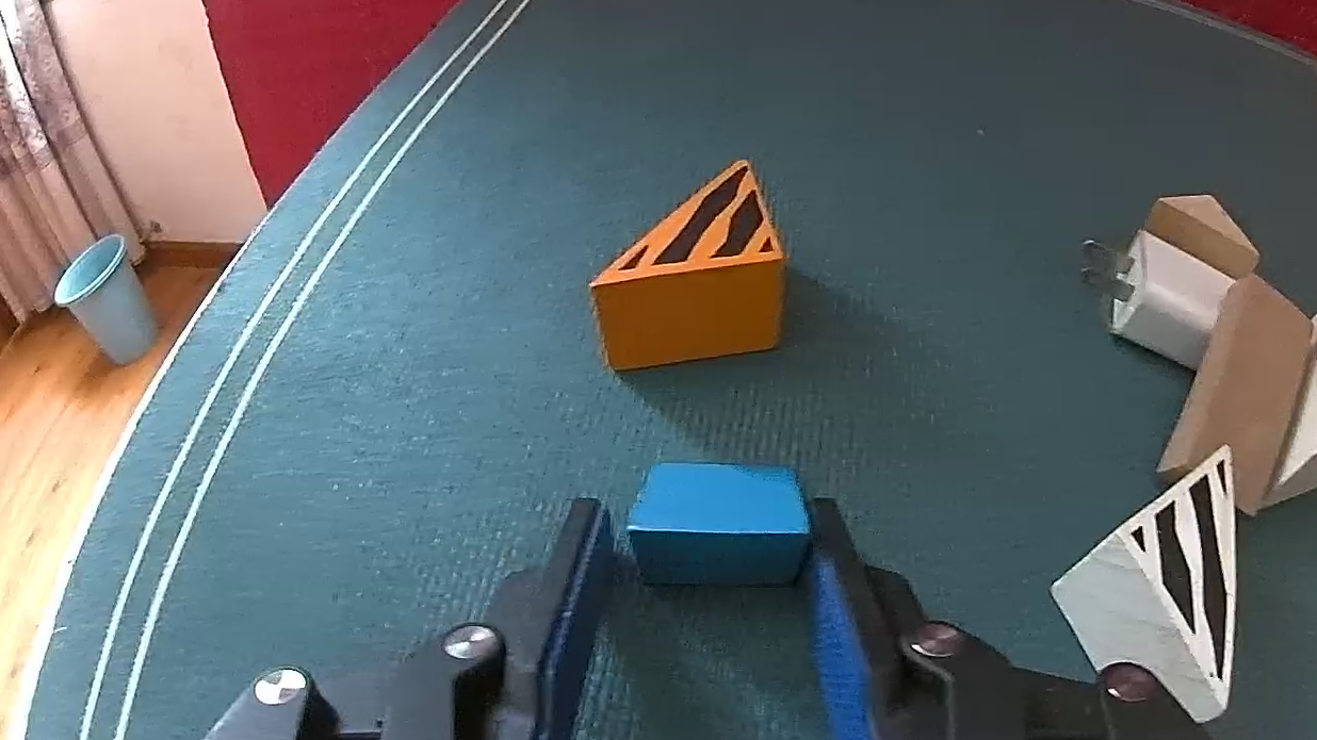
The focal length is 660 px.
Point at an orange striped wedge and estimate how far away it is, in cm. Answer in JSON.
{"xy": [695, 274], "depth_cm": 13.7}
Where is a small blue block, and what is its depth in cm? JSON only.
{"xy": [718, 523], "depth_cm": 11.1}
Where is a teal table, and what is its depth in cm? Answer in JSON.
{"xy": [919, 109], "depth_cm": 23.7}
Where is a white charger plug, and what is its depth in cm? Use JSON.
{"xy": [1158, 290], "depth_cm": 14.1}
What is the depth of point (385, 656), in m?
0.11
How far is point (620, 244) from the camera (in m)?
0.19
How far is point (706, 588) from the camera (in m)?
0.12
